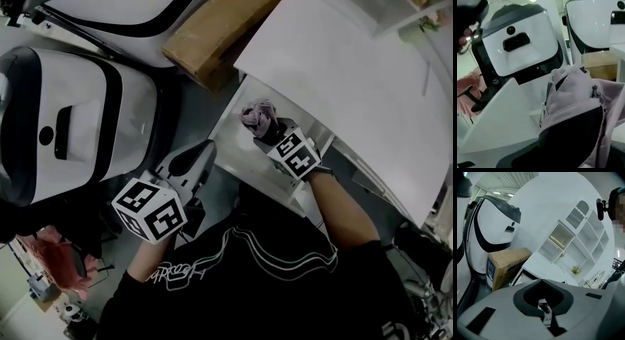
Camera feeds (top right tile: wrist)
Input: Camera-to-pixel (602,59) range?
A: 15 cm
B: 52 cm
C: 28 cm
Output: C: 28 cm
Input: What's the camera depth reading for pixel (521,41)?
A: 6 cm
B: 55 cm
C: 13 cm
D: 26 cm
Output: B: 55 cm
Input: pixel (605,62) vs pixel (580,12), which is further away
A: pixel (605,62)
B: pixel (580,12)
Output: B: pixel (580,12)
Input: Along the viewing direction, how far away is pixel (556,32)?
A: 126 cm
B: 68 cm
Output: B: 68 cm
